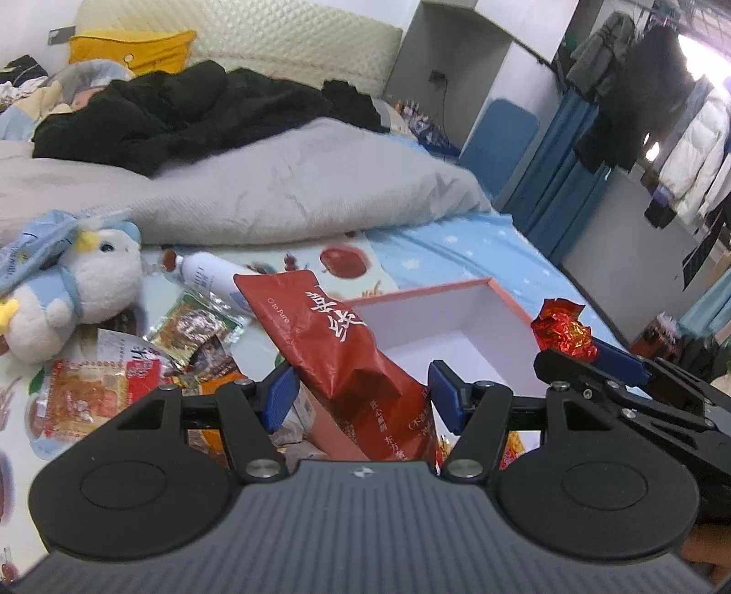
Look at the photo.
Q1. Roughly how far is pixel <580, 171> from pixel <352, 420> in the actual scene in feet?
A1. 8.0

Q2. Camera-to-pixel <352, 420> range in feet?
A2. 0.4

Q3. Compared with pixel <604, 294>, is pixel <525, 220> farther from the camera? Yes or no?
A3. Yes.

